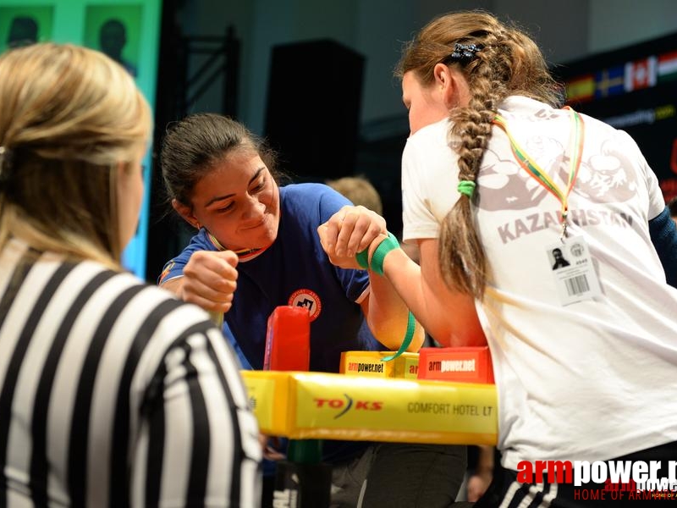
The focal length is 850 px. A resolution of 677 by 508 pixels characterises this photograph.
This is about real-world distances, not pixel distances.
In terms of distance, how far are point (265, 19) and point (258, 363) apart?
4.90 m

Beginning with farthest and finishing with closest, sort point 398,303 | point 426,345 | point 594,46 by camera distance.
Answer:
point 594,46
point 426,345
point 398,303

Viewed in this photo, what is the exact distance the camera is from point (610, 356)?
4.20 ft

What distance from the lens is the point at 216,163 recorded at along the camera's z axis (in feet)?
6.94

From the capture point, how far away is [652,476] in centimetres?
125

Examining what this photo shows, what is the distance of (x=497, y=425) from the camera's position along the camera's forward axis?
1321 mm

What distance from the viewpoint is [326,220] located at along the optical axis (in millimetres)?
2190

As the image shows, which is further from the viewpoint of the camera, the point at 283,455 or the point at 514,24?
the point at 514,24

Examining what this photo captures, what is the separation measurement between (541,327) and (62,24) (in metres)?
4.05

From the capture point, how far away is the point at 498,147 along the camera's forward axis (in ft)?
4.72

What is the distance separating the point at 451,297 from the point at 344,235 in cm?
34

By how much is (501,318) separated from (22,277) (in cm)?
73

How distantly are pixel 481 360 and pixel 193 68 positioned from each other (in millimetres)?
5664

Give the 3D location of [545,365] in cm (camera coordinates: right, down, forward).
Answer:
(31, 17, 129)

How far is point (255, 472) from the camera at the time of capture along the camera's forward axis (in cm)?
96

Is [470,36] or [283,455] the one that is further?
[470,36]

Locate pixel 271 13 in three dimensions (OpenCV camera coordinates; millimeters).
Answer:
(-519, -1857, 6557)

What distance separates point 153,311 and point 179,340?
51mm

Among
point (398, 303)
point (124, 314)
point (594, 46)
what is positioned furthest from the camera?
point (594, 46)

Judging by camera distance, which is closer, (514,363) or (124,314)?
(124,314)

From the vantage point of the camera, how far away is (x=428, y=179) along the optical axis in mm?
1464

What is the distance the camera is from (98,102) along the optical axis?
1029 millimetres

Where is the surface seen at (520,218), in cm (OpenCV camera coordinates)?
(29, -6, 137)
